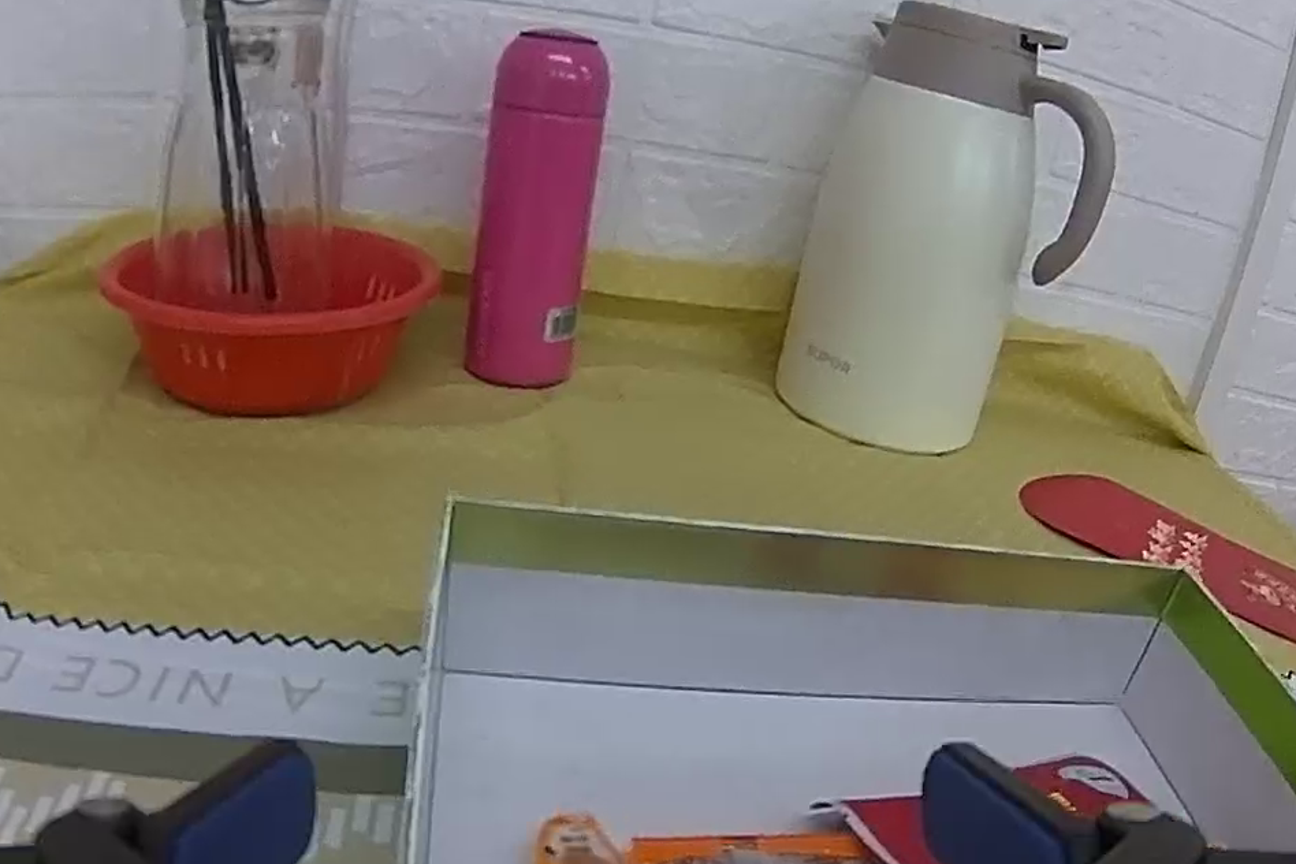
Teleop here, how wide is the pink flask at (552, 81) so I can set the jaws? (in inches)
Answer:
Maybe 2.3 in.
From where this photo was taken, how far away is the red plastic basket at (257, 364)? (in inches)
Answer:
Approximately 17.9 in.
